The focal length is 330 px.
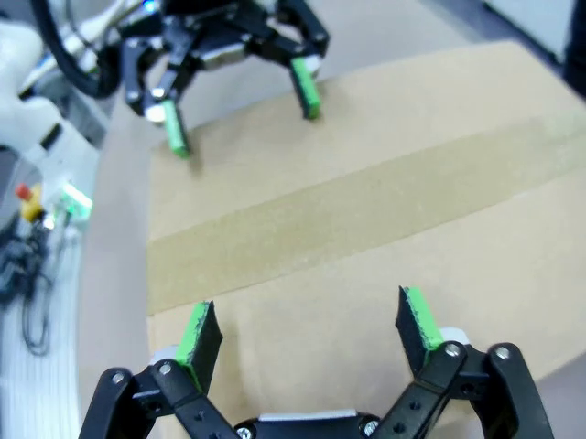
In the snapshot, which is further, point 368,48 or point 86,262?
point 368,48

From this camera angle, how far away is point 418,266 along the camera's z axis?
0.511 ft

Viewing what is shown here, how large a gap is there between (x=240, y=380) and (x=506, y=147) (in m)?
0.205

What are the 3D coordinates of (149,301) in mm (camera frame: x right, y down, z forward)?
(-83, 44, 177)

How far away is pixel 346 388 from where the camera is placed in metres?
0.132

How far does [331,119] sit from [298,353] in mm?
155

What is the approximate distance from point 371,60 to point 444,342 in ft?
1.388

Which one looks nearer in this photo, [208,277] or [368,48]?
[208,277]

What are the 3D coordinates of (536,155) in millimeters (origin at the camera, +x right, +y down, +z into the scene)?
(154, -45, 170)

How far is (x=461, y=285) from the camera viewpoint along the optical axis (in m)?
0.143

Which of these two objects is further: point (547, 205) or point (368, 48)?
point (368, 48)

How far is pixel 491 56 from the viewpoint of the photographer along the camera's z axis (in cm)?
22.4

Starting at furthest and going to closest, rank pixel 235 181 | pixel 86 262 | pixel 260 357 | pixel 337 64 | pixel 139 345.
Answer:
pixel 337 64 > pixel 86 262 > pixel 139 345 > pixel 235 181 > pixel 260 357

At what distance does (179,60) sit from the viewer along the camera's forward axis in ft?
0.655

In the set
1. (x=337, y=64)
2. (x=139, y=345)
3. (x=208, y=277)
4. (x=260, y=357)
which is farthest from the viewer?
(x=337, y=64)

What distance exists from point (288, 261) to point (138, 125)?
1.372 ft

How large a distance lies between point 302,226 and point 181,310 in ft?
0.266

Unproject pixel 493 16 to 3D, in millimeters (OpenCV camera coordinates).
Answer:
(1480, -1545, 1790)

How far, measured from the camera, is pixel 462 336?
0.326 ft

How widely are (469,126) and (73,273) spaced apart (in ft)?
2.154

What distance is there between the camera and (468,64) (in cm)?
22.3

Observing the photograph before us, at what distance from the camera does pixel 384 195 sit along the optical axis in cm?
18.4

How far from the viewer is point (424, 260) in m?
0.158
